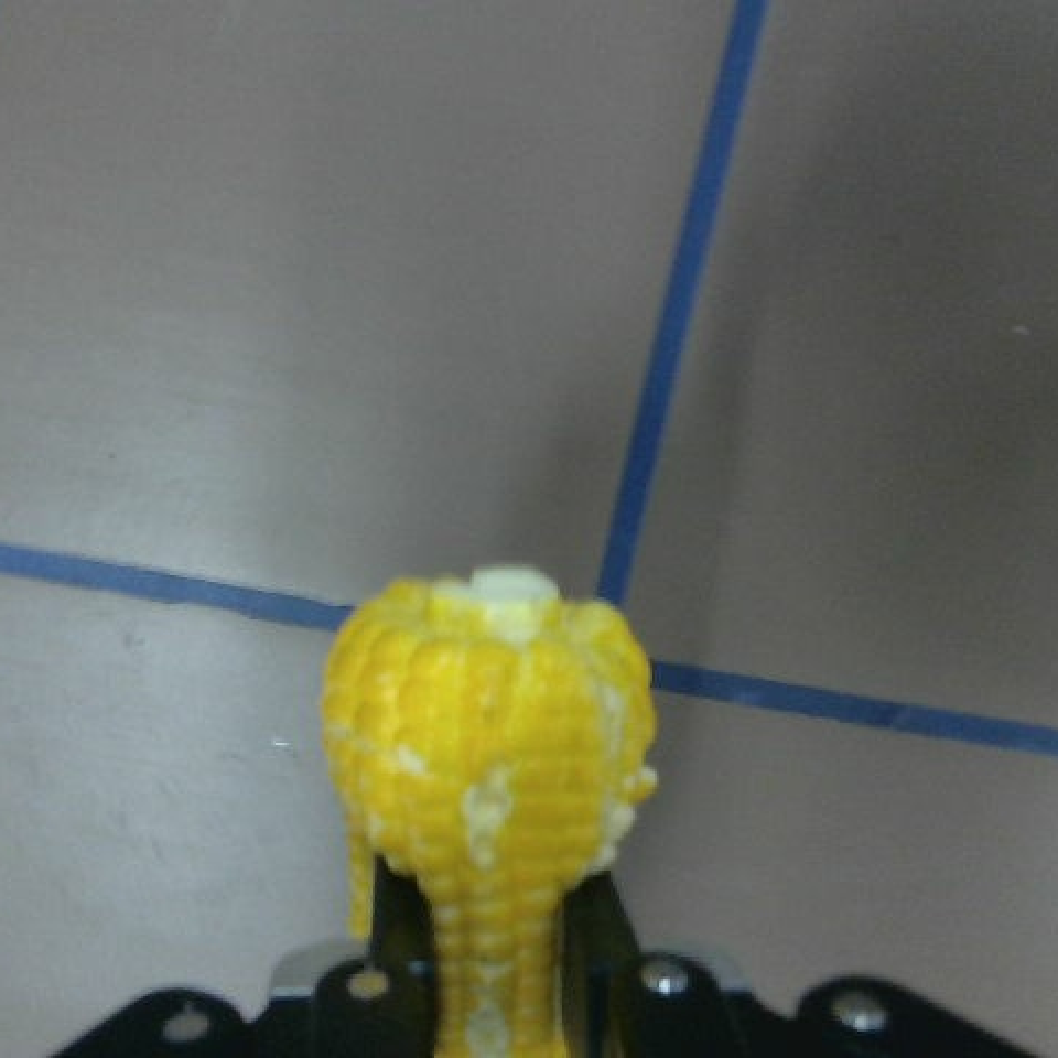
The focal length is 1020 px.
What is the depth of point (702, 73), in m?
0.32
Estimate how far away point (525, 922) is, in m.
0.14
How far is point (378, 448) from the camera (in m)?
0.34
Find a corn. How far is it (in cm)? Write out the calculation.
Position in the image: (483, 706)
Edge pixels: (349, 833), (644, 797)
Span in pixels = √((644 − 349)² + (833 − 797)²) = 297 px
Real span ≈ 4.1 cm
Distance = focal length × real span ÷ span in pixels = 1020 × 4.1 ÷ 297 = 14.1 cm
